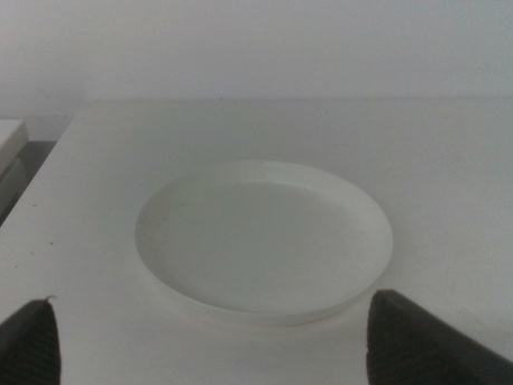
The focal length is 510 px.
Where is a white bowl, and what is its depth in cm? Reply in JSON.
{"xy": [264, 238], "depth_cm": 38.6}
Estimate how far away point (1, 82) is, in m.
0.617
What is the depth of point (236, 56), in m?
0.581
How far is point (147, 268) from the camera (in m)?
0.342
